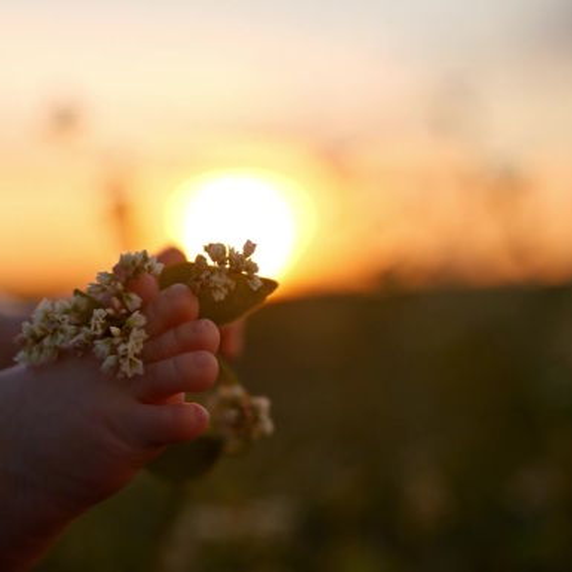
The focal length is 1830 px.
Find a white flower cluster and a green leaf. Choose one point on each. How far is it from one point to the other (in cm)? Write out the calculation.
White flower cluster: pixel (94, 321), depth ~ 50.2 cm
Green leaf: pixel (228, 303), depth ~ 50.7 cm
Offset in the image plane ~ 3.7 cm
Depth offset = 50.7 - 50.2 = 0.5 cm
Total distance = sqrt(offset in the image plane**2 + depth offset**2) = sqrt(3.7**2 + 0.5**2) = 3.7 cm
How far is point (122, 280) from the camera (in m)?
0.507
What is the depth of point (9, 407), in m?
0.534
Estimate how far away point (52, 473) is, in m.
0.524
